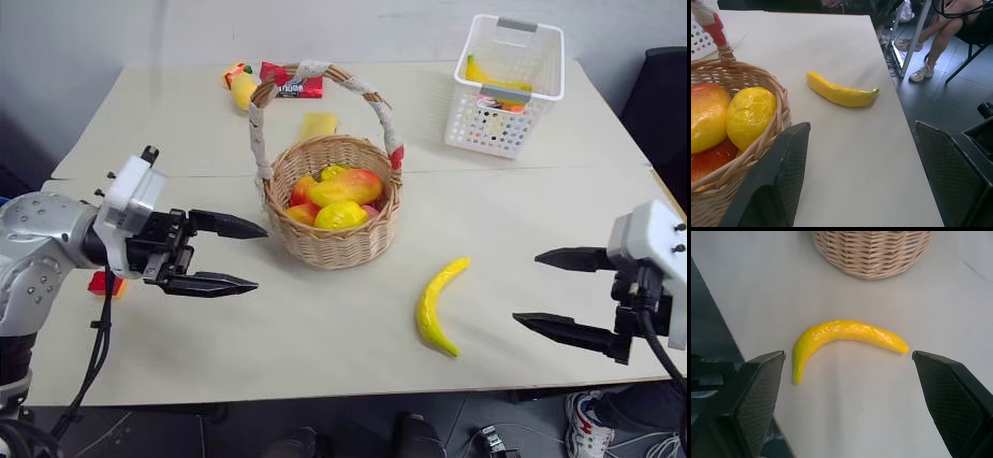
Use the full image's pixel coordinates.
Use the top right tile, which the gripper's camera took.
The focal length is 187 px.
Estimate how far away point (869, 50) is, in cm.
47.5
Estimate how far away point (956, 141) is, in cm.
7.1
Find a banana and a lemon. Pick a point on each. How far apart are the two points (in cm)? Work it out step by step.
Banana: pixel (839, 92), depth ≈ 32.4 cm
Lemon: pixel (749, 116), depth ≈ 18.7 cm
Offset in the image plane ≈ 9.7 cm
Depth offset = 32.4 - 18.7 = 13.7 cm
Distance = √(offset in the image plane² + depth offset²) = √(9.7² + 13.7²) = 16.8 cm
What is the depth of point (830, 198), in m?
0.218
